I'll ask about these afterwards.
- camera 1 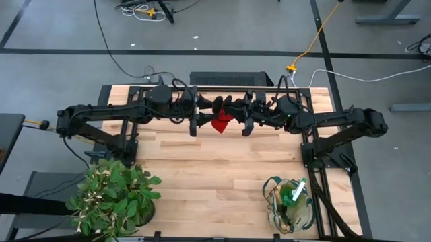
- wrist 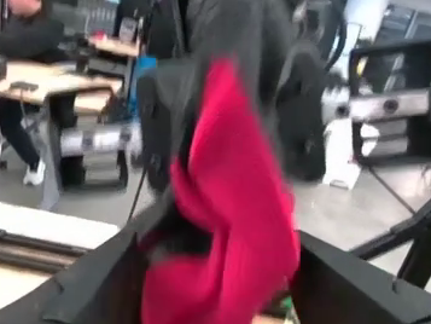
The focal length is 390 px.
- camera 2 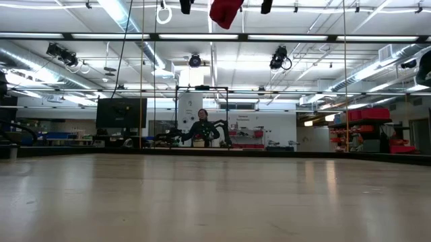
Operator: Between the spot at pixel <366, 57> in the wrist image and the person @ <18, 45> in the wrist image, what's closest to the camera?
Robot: the spot at pixel <366, 57> in the wrist image
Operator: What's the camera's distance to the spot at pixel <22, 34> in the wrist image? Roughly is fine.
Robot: 87 inches
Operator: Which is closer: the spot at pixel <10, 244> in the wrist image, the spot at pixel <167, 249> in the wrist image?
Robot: the spot at pixel <167, 249> in the wrist image
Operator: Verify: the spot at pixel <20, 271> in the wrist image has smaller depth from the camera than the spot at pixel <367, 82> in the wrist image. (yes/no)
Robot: no
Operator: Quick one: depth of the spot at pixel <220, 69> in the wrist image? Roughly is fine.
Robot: 3 inches
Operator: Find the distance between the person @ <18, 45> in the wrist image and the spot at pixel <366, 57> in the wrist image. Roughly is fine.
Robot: 95 inches
